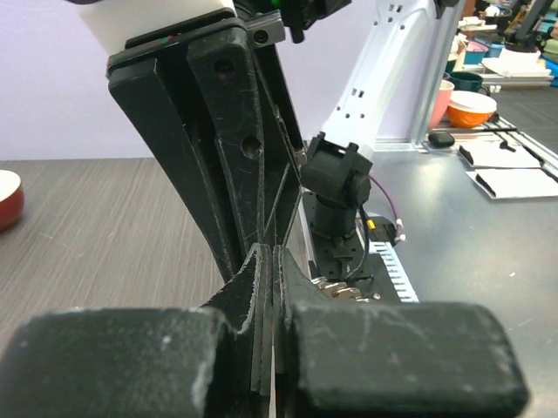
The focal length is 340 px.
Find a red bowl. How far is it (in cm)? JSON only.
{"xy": [12, 199], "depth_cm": 48.8}
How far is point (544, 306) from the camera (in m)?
0.418
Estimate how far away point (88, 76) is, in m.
0.630
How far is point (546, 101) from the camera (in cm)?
102.2
